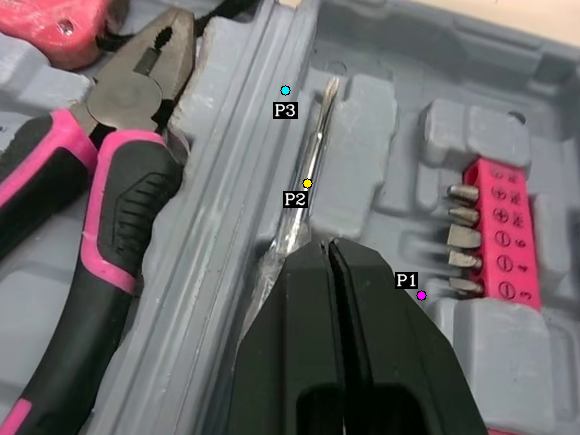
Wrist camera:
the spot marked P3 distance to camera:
138 mm.
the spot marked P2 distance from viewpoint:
126 mm.
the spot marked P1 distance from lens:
126 mm.
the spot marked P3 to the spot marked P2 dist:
34 mm.
